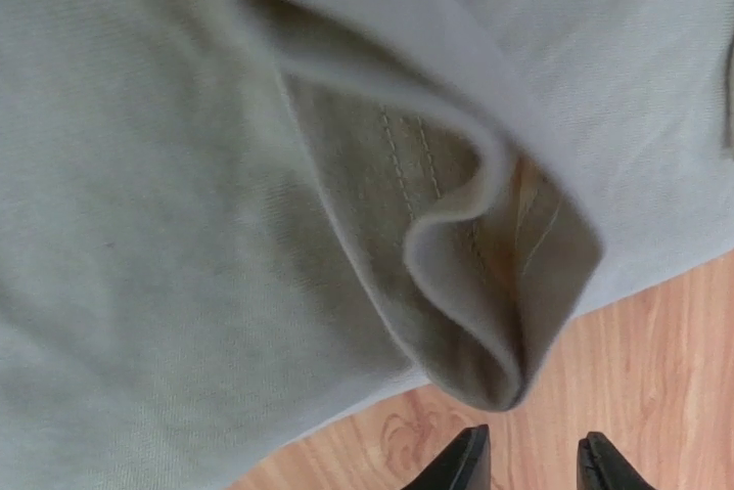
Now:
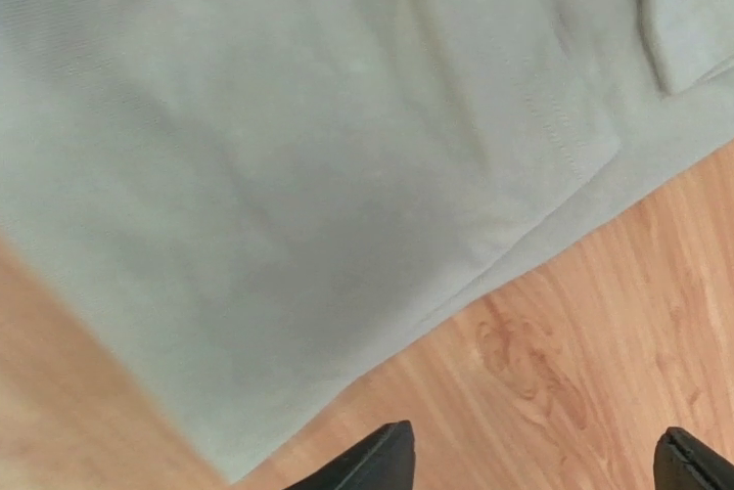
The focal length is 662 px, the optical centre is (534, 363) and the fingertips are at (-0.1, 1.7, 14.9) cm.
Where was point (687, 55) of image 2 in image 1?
out of view
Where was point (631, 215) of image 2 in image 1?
[632, 300]
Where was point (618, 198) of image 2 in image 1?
[625, 283]
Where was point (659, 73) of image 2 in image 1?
[733, 126]
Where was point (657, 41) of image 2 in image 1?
out of view
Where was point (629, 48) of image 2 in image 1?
[705, 87]
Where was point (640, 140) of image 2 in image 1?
[679, 211]
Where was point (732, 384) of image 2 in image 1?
[685, 476]
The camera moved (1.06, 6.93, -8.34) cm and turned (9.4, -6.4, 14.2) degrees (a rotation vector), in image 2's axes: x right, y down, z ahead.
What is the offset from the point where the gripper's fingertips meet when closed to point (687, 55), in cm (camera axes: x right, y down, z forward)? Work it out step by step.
In image 1: out of view, so can't triangulate
Depth by eye ~ 27.5 cm
Right of the camera = (x - centre x) * depth / focal length = (687 - 534) * 27.5 / 662 = 6.4 cm
Down from the camera = (y - centre y) * depth / focal length = (55 - 363) * 27.5 / 662 = -12.8 cm
Offset = (right, down, depth) - fingertips = (6.4, -12.8, 27.5) - (-0.1, 1.7, 14.9) = (6.5, -14.5, 12.6) cm
Between the fingers? no
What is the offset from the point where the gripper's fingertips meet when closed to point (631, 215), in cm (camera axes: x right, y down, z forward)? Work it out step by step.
In image 1: (632, 300)
Lens distortion: small
Without the rotation = (632, 300) rotated by (-9.4, 6.4, -14.2) degrees = (702, 376)
Shift in y = 376 - 215 = 161 px
Pixels from centre = 376 - 363 = 13 px
Depth = (focal length * move down - pixels from centre * move ahead) / shift = (662 * 6.93 - 13 * (-8.34)) / 161 = (4587.66 - (-108.42)) / 161 = 4696.08 / 161 = 29.2 cm
Right of the camera = (x - centre x) * depth / focal length = (631 - 534) * 29.2 / 662 = 4.3 cm
Down from the camera = (y - centre y) * depth / focal length = (215 - 363) * 29.2 / 662 = -6.5 cm
Offset = (right, down, depth) - fingertips = (4.3, -6.5, 29.2) - (-0.1, 1.7, 14.9) = (4.4, -8.2, 14.3) cm
Between the fingers? no
